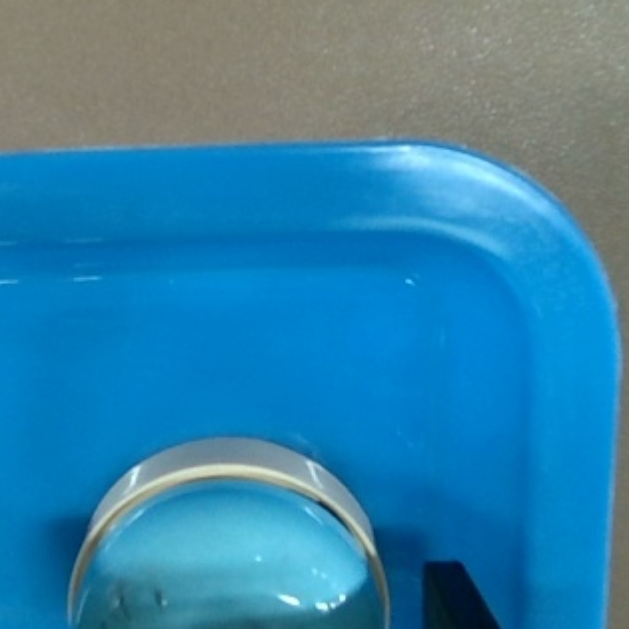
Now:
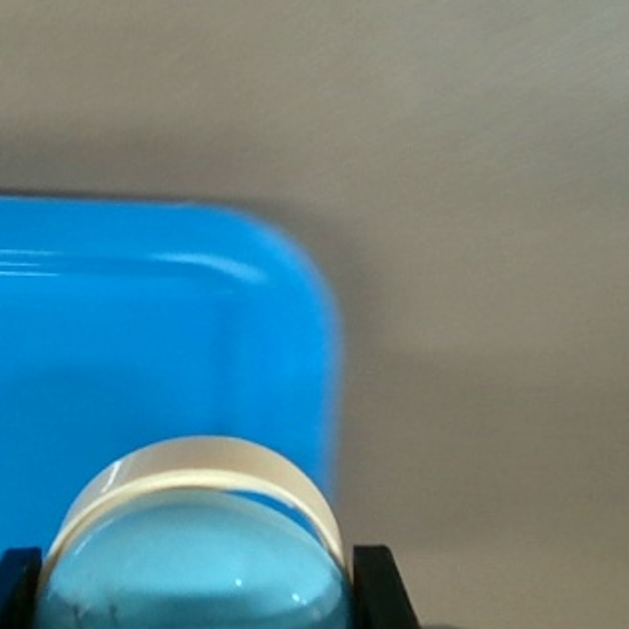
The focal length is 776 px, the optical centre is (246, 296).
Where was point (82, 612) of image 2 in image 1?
moved
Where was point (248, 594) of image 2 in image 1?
moved
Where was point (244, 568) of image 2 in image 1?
moved
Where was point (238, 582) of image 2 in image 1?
moved
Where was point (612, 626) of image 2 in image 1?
out of view
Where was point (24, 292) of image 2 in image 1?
[128, 305]
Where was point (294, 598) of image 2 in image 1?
moved
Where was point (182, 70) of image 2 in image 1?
out of view
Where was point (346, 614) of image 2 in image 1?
on the gripper
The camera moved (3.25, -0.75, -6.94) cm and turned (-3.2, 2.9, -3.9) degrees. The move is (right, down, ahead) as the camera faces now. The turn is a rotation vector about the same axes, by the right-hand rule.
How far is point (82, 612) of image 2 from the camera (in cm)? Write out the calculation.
Same point in image 1: it moved, so can't triangulate
Depth ≈ 12.4 cm
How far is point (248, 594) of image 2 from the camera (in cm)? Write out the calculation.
Same point in image 1: it moved, so can't triangulate
Depth ≈ 12.2 cm
